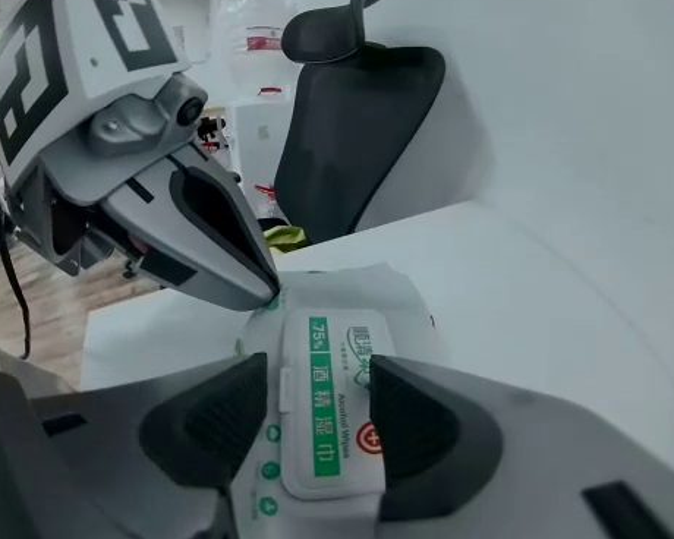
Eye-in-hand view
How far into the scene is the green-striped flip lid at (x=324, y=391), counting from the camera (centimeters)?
Roughly 10.5 cm from the viewpoint.
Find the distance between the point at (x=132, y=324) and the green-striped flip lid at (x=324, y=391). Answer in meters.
~0.174 m
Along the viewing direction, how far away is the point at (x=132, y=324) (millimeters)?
Somewhere near 145 mm.
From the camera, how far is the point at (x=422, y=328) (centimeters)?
I'd say 14.8 cm.
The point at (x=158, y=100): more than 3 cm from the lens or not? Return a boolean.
True
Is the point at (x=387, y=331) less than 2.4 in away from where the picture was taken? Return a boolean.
False
